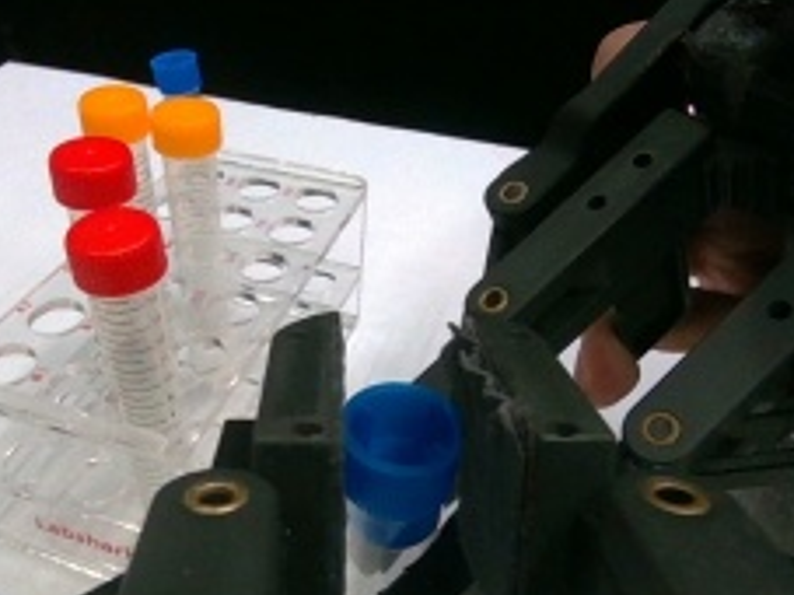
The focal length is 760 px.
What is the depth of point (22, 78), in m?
0.554
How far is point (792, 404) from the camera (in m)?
0.101
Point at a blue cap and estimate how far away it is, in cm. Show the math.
Pixel: (403, 432)
Edge pixels: (402, 383), (402, 547)
Span in the image = 547 - 383 = 164 px
Real span ≈ 2.2 cm
Depth = focal length * real span / span in the image = 760 * 2.2 / 164 = 10.2 cm
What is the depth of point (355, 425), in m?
0.102
